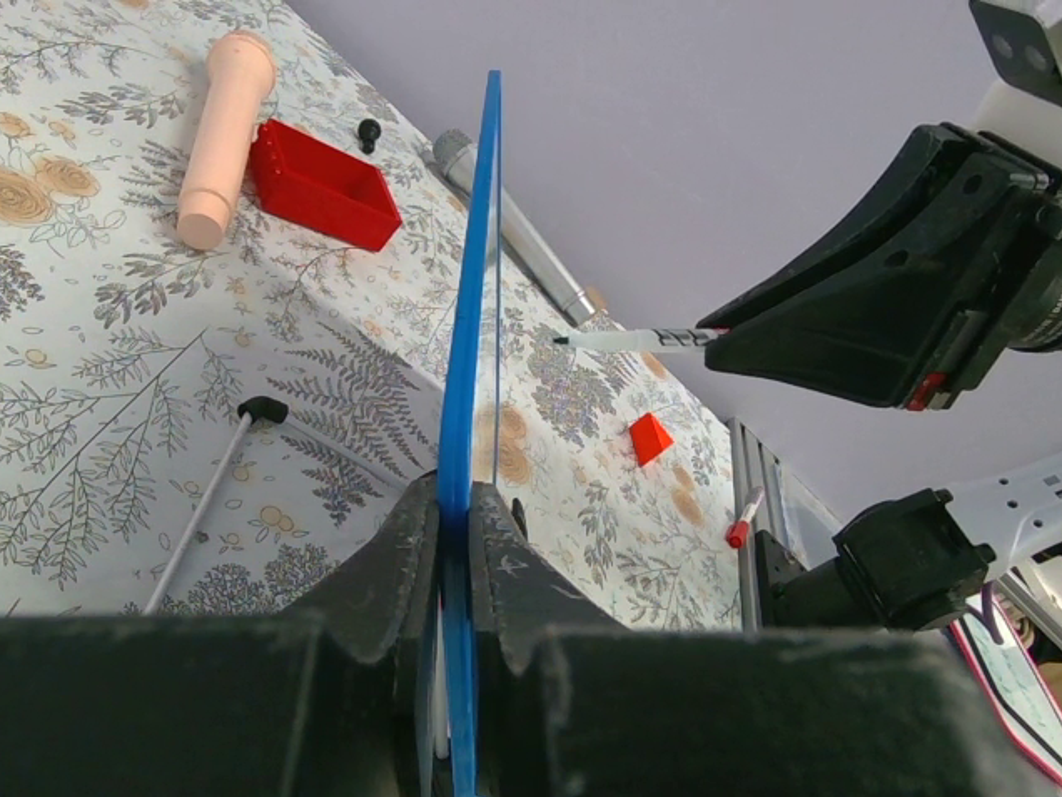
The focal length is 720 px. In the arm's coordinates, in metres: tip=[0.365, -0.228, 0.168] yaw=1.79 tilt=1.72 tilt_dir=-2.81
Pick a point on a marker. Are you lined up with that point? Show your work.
Marker: at (663, 341)
Spot straight below the gripper: (159, 772)
Offset right in the picture ≈ 0.106 m
Offset up in the picture ≈ 0.148 m
Picture right, in the arm's axes = (cos(yaw), sin(yaw)) = (cos(1.79), sin(1.79)) = (-0.217, 0.976)
Picture up, in the arm's axes = (-sin(yaw), cos(yaw)) = (-0.976, -0.217)
Move = offset right × picture right + offset up × picture up = 0.106 × (-0.217, 0.976) + 0.148 × (-0.976, -0.217) = (-0.167, 0.071) m
Target = tip + move = (0.365, -0.228) + (-0.167, 0.071) = (0.198, -0.157) m
Distance to move = √((-0.167)² + 0.071²) = 0.181 m
Lined up (within 0.02 m)? 0.181 ≥ 0.02, so no
